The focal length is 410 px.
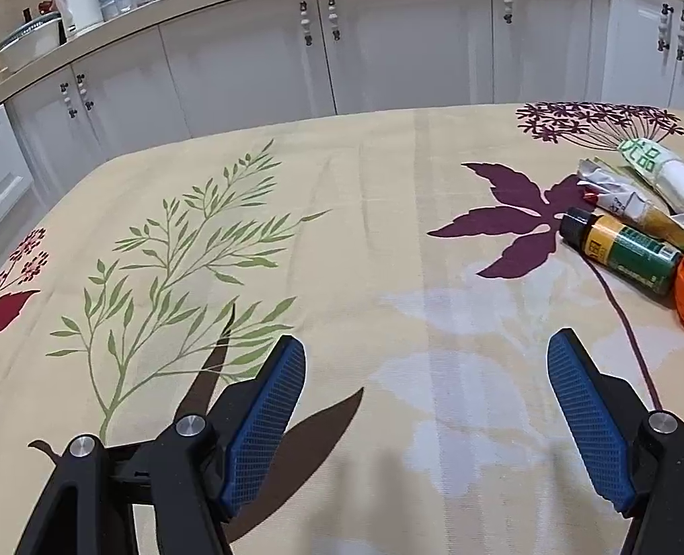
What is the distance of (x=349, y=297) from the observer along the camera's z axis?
0.688 ft

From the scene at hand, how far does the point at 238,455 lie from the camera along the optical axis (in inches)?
3.06

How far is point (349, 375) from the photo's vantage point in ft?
0.580

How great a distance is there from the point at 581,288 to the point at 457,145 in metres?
0.166

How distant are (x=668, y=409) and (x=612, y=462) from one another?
9.9 centimetres

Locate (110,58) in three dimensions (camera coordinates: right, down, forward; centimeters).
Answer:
(-70.0, -58.2, 92.4)

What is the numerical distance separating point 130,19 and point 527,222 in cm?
113.2

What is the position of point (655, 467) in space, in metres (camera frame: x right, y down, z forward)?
(0.057, 0.040, 0.056)

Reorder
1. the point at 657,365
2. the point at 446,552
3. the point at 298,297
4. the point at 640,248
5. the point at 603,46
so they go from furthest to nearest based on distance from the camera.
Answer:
1. the point at 603,46
2. the point at 298,297
3. the point at 640,248
4. the point at 657,365
5. the point at 446,552

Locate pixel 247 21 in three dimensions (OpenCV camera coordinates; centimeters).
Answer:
(-26.8, -62.6, 87.7)

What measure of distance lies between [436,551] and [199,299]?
0.586ft

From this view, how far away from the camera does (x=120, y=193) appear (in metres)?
0.370

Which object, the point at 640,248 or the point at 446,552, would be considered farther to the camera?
the point at 640,248

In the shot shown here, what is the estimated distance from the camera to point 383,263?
0.729 ft

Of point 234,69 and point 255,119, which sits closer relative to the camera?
point 234,69

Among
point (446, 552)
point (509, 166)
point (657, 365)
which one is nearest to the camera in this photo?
point (446, 552)

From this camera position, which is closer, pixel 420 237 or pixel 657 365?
pixel 657 365

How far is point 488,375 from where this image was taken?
0.161m

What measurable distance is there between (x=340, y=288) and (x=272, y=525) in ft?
0.403

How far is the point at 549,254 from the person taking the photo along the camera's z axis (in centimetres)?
19.9

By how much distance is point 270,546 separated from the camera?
0.128 m

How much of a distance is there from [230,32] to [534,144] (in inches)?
36.24

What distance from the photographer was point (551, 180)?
247mm
